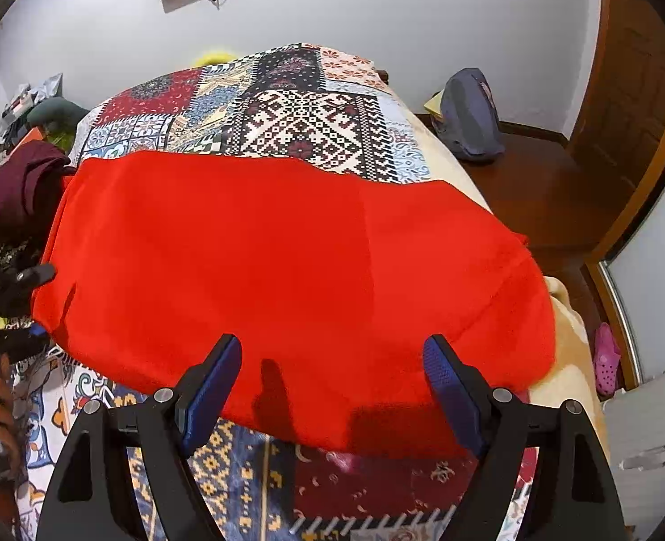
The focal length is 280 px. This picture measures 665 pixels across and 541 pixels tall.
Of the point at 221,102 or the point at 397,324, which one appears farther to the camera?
the point at 221,102

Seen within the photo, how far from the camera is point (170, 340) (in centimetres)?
15.2

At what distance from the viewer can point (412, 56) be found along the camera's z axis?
96.8 cm

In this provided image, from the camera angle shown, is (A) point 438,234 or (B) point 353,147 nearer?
(A) point 438,234

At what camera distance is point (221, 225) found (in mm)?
204

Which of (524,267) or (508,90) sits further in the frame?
(508,90)

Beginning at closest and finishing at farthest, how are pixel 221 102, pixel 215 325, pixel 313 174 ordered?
1. pixel 215 325
2. pixel 313 174
3. pixel 221 102

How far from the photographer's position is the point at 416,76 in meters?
1.059

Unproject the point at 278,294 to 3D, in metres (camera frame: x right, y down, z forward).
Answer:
(-0.034, 0.015, 0.172)

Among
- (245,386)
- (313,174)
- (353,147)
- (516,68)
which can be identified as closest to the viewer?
(245,386)

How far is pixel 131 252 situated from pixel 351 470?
22.5 cm

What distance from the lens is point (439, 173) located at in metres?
0.327

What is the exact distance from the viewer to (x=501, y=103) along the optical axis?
111.9 cm

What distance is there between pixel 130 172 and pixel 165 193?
66 millimetres

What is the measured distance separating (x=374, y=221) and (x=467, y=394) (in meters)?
0.145

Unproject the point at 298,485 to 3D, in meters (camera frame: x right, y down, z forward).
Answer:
(-0.021, 0.133, 0.131)

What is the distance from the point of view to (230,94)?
1.420ft

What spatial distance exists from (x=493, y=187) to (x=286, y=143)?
39.16 inches

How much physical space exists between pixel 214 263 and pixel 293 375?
0.099 meters

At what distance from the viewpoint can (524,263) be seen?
15.5cm

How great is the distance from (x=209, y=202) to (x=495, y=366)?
245mm

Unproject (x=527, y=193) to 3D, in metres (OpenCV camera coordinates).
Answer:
(0.868, -0.339, 0.965)

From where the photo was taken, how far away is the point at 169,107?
1.426 ft
